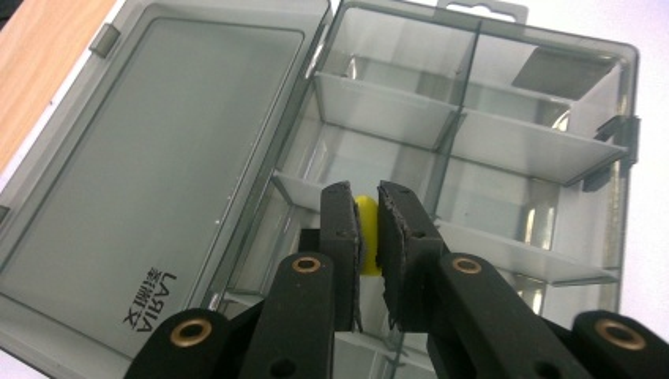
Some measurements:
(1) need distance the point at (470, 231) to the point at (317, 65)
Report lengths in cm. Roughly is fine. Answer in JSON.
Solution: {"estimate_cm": 10}
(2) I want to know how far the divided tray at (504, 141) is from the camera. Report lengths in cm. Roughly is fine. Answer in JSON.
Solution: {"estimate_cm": 15}
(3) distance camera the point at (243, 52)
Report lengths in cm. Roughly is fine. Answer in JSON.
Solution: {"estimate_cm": 20}
